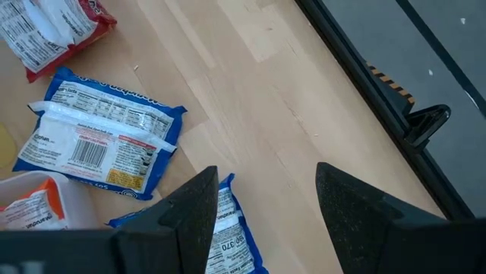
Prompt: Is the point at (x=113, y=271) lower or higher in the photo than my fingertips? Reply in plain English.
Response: In the photo, the point at (x=113, y=271) appears lower than the fingertips.

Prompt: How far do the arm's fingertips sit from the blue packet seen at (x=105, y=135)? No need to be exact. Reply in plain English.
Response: The gap from the gripper tips to the blue packet seen at (x=105, y=135) is around 20 centimeters.

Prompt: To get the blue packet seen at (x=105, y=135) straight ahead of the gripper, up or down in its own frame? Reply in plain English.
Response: For pointing at the blue packet seen at (x=105, y=135), the required vertical shift in the gripper's own frame is down.

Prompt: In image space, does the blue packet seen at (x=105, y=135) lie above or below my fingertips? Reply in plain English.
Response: In the photo, the blue packet seen at (x=105, y=135) is above the fingertips.

